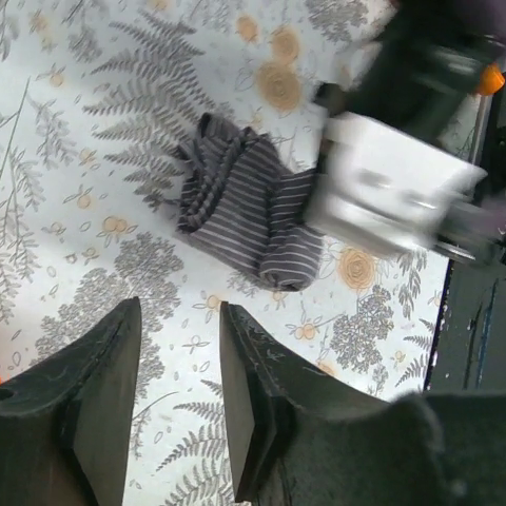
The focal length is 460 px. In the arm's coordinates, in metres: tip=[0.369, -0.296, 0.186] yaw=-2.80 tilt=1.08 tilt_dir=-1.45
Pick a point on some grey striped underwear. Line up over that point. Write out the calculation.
Grey striped underwear: at (245, 195)
Where the gripper would land: (85, 324)
Offset right in the image: about 0.113 m
Offset up in the image: about 0.098 m
Image right, in the arm's axes = (cos(yaw), sin(yaw)) = (cos(-2.80), sin(-2.80)) = (-0.942, -0.335)
Image up, in the arm's axes = (-sin(yaw), cos(yaw)) = (0.335, -0.942)
Move = offset right * image right + offset up * image up = 0.113 * (-0.942, -0.335) + 0.098 * (0.335, -0.942) = (-0.074, -0.130) m
Goal = tip + move = (0.369, -0.296) + (-0.074, -0.130) = (0.295, -0.426) m
Distance to move = sqrt((-0.074)^2 + (-0.130)^2) = 0.150 m
Lined up already (within 0.02 m)? 0.150 >= 0.02, so no
